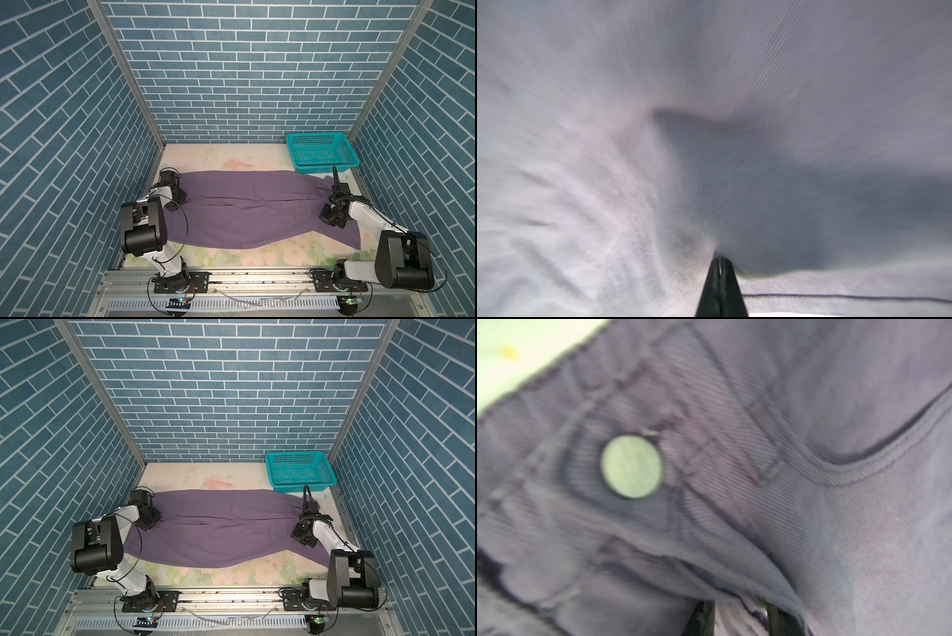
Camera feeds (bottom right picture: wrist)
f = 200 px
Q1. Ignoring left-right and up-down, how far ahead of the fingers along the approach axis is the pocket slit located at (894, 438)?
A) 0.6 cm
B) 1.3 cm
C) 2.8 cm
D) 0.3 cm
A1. C

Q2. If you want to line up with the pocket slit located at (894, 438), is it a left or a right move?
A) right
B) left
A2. A

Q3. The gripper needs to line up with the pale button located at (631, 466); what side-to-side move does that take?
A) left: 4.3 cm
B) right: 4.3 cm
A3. A

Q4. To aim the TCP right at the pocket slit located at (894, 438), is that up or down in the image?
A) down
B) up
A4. B

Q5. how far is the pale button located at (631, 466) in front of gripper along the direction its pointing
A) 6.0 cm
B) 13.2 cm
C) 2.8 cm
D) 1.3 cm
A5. D

